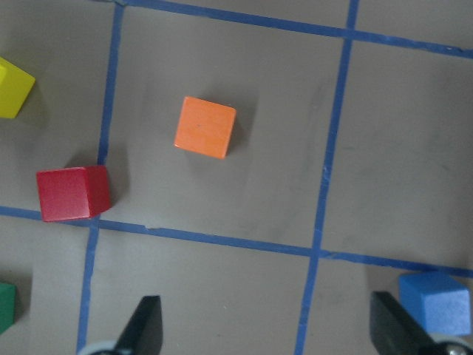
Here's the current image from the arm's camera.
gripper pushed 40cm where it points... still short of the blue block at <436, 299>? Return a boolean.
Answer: false
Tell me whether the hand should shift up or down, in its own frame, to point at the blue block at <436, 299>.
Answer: Move the gripper down.
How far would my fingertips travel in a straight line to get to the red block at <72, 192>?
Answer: 239mm away.
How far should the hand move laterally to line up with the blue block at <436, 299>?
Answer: Something like 184mm to the right.
